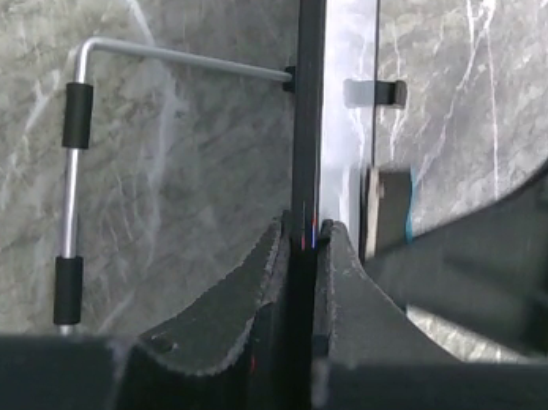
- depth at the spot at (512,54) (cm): 44
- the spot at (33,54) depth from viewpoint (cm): 25
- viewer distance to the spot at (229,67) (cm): 30
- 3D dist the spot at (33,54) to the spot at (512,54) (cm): 34
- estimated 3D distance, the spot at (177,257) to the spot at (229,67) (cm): 9
